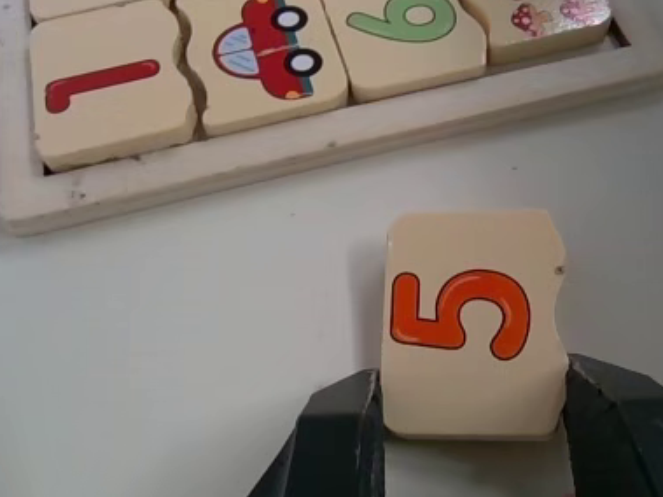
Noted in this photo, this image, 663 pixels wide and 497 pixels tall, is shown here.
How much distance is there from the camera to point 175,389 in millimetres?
106

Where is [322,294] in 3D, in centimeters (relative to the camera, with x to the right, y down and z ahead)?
(-0.1, 0.8, 11.3)

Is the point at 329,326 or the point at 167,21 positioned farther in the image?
the point at 167,21

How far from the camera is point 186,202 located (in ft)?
0.41

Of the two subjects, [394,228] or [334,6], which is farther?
[334,6]

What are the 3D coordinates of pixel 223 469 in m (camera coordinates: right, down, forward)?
(-0.016, 0.032, 0.099)

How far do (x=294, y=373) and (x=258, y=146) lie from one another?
0.04 meters

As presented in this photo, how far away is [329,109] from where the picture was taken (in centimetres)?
13.1

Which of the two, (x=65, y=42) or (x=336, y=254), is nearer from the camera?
(x=336, y=254)

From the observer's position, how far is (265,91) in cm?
13.1

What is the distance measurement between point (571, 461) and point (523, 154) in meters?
0.06

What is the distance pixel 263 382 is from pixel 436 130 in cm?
5.6

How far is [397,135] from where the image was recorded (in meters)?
0.13

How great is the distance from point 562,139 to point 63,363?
9.4cm

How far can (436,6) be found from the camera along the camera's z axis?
0.14 metres

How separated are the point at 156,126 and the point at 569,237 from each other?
2.94 inches

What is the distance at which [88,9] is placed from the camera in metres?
0.15

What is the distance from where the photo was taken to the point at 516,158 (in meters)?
0.13

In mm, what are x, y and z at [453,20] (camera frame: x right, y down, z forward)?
(25, -46, 141)

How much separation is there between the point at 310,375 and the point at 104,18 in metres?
0.09

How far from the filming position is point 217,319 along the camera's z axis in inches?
4.41
